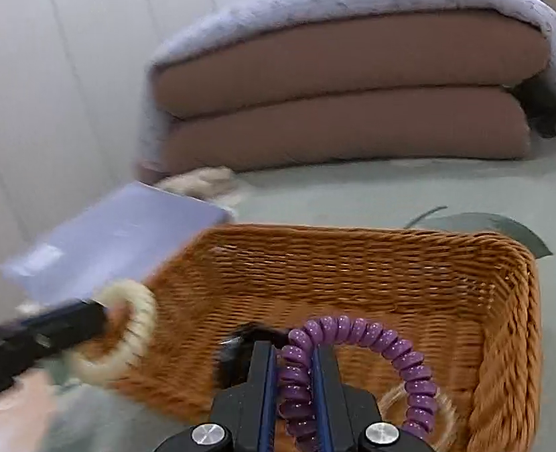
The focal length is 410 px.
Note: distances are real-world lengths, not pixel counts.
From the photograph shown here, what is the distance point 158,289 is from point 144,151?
51.1cm

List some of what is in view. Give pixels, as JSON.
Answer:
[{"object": "purple coil hair tie", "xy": [384, 340]}]

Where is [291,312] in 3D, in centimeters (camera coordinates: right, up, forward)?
(1.1, -7.0, 32.6)

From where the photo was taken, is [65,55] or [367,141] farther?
[65,55]

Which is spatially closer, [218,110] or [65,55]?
[218,110]

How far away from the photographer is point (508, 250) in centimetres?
24.6

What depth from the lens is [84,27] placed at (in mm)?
1212

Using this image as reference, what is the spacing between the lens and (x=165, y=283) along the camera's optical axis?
330 mm

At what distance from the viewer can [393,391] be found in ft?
0.749

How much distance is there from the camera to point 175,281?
1.114ft

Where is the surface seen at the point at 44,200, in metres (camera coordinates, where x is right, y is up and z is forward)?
(-0.724, 0.088, 1.132)

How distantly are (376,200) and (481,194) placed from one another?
0.421ft

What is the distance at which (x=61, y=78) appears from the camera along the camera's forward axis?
1156 mm

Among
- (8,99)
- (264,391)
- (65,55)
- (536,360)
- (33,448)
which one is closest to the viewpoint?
(264,391)

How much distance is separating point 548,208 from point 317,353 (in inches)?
15.65

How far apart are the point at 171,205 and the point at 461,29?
1.516ft

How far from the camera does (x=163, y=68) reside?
644 mm

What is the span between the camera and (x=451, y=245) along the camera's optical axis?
10.82 inches
